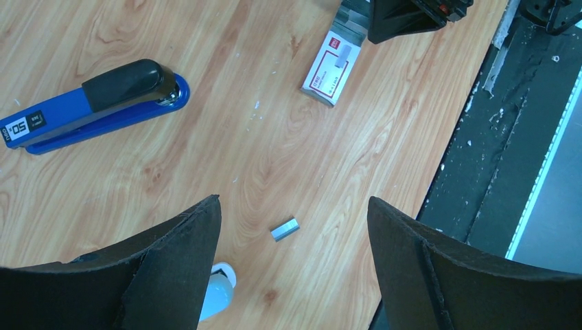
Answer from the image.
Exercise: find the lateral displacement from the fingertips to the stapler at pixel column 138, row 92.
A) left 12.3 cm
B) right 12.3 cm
A)
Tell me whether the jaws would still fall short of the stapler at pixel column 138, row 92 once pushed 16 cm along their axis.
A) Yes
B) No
B)
